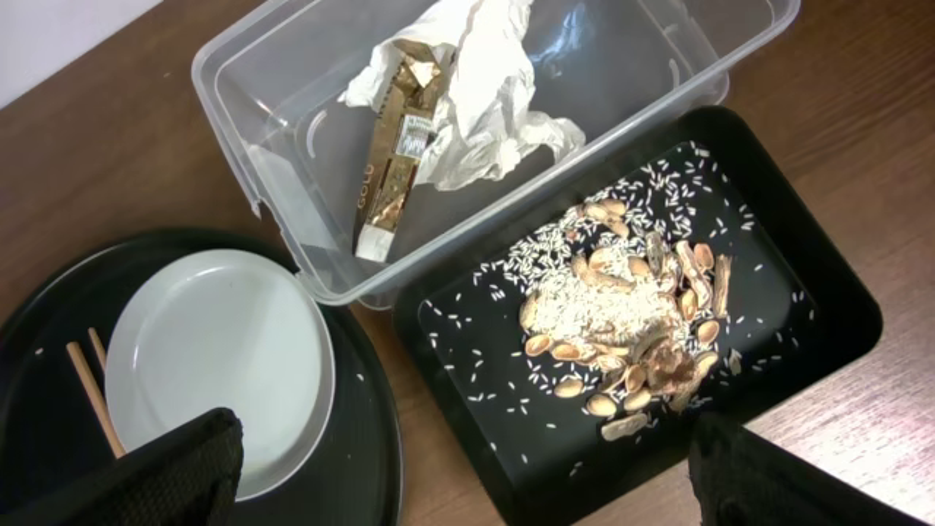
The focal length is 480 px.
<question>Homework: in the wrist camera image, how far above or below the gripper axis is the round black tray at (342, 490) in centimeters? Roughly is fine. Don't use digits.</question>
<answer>Down twenty-three centimetres</answer>
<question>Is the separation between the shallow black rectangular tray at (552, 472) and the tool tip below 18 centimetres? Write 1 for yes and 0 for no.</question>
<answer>0</answer>
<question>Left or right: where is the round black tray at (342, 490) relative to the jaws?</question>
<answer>Left</answer>
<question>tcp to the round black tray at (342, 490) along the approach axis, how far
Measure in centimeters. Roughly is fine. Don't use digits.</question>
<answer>Eighteen centimetres</answer>
